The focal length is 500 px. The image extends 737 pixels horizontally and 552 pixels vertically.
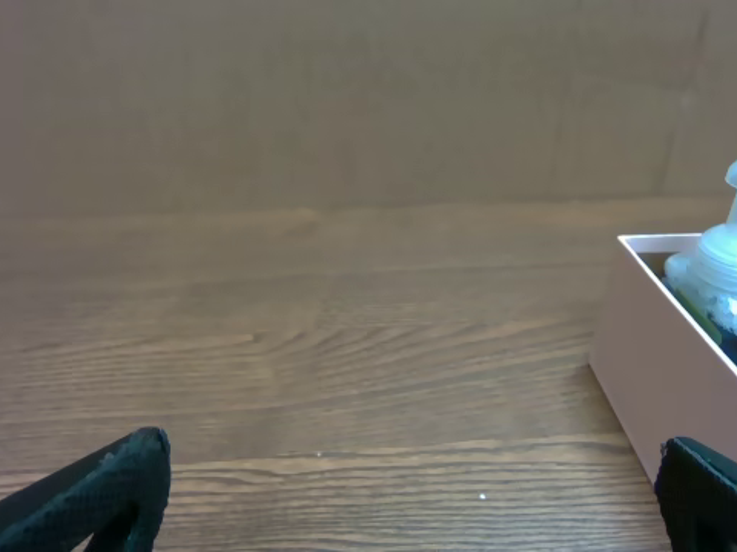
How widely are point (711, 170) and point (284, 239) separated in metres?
0.527

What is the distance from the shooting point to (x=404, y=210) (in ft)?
1.947

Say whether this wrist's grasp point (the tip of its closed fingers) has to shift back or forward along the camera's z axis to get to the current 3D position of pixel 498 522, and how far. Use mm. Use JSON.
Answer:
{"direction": "forward", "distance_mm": 155}

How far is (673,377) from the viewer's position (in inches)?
9.29

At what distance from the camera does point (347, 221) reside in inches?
22.63

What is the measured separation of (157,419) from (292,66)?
370mm

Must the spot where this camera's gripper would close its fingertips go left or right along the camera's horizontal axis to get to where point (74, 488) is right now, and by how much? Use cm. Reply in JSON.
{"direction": "left", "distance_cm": 5.0}

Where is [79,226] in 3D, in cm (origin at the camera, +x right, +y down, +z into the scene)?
(-32.6, -5.7, 59.9)

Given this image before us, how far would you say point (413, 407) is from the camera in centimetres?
32.4

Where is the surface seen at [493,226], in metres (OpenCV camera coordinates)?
(0.140, -0.056, 0.545)

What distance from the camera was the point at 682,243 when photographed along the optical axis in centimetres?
29.5

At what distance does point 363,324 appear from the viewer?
404mm

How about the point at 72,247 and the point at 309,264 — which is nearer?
the point at 309,264

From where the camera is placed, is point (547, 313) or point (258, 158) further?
point (258, 158)

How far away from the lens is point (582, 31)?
0.502 m

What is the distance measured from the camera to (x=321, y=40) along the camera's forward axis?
513mm

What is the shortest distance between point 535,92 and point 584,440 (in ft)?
1.296

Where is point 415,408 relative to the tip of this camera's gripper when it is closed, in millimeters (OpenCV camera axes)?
(22, 52, 228)

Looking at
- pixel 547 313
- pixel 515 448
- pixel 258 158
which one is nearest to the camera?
pixel 515 448

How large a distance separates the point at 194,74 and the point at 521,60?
0.343 metres

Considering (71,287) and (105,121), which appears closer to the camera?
(71,287)

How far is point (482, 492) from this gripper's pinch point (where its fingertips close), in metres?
0.198

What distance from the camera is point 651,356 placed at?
0.840 ft

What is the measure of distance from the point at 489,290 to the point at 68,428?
324 millimetres

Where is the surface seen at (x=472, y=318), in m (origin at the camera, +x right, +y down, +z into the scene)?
(0.086, 0.035, 0.403)

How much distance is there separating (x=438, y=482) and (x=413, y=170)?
1.294 ft

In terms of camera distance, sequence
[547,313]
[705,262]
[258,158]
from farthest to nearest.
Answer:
[258,158] > [547,313] > [705,262]
